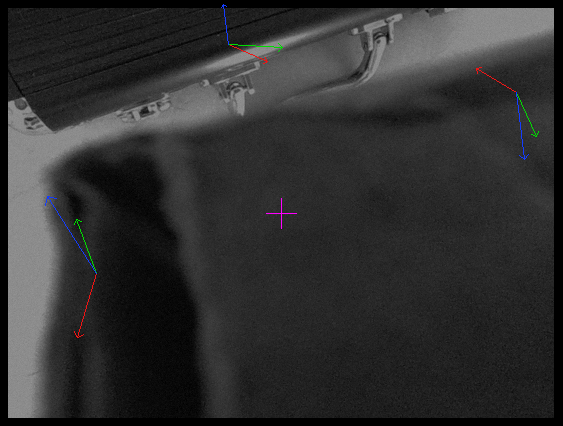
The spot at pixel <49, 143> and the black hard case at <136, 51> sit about 9.5 centimeters from each other.
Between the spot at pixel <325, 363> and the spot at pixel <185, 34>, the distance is 13.6 centimeters.
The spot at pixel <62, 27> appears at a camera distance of 12.6 centimeters.
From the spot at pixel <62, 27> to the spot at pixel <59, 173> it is 9.7 centimeters.
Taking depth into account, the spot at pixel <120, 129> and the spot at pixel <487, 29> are 27.9 centimeters apart.
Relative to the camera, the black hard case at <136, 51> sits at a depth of 13.6 centimeters.
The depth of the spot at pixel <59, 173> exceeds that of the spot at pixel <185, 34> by 5.7 centimeters.
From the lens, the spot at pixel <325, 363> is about 7.4 centimeters away.
